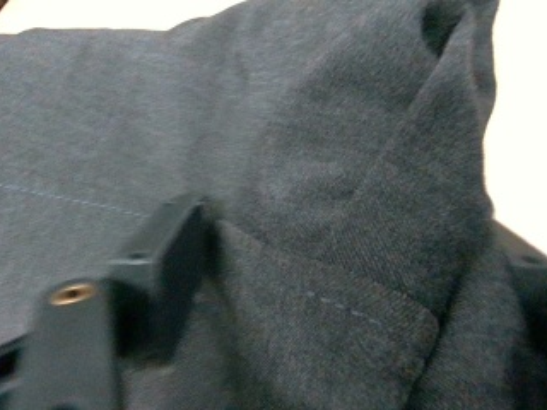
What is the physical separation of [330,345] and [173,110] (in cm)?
7.5

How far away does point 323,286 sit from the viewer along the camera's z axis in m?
0.073

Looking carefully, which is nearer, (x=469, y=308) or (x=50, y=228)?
(x=469, y=308)

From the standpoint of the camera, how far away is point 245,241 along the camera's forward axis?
0.085 meters

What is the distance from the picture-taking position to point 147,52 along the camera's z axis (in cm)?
11.6

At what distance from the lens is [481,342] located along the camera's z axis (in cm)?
6.5

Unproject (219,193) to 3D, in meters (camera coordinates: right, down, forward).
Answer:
(-0.013, -0.003, 0.093)

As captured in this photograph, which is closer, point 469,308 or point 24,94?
point 469,308

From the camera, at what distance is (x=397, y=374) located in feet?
0.212

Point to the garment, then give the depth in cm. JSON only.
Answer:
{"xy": [359, 171], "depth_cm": 8.4}

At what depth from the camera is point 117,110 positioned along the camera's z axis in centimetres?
10.4

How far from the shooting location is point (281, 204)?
0.276ft

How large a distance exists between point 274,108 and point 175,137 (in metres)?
0.028

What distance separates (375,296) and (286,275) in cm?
1.8

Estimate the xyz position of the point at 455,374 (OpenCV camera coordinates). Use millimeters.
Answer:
(32, 29, 64)

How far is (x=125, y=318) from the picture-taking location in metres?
0.067
